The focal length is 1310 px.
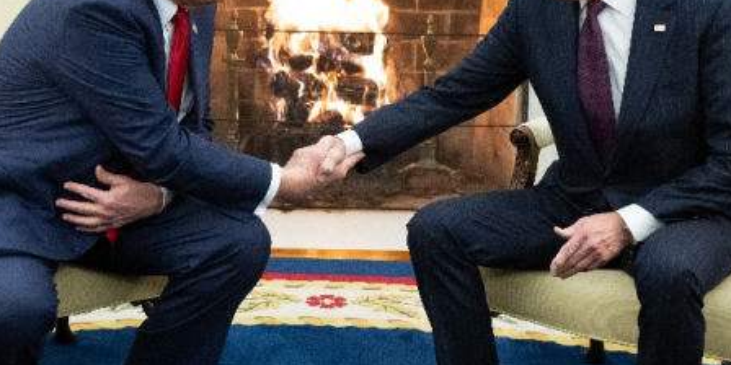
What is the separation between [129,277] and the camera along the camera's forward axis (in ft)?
8.00

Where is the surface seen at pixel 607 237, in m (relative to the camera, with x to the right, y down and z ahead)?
(0.42, 0.10, 2.27)

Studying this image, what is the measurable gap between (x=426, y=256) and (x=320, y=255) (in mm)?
1516

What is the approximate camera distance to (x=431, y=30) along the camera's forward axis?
4.26 meters

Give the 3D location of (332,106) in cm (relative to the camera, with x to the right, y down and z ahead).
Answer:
(-11, -26, 441)

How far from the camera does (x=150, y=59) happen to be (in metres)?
2.39

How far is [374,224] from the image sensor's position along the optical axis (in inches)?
167

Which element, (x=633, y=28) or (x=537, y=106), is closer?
(x=633, y=28)

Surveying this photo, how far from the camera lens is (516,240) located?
2404 mm

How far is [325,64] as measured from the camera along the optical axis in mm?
4353

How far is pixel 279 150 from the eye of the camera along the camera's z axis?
4.46 m

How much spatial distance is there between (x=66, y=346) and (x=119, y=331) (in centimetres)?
15

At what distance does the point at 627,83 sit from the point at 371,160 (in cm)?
55

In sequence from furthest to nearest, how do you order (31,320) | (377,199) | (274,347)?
(377,199), (274,347), (31,320)

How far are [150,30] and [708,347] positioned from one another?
113 cm

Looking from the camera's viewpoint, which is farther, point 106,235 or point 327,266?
point 327,266

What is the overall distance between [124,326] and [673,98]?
5.11ft

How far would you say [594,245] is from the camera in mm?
2261

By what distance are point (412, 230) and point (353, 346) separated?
0.77 meters

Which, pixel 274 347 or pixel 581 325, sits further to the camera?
pixel 274 347

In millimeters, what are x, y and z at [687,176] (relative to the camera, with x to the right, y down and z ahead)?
(576, -10, 2335)

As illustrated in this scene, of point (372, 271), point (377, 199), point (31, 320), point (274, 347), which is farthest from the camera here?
point (377, 199)

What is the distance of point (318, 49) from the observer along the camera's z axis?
4334 mm
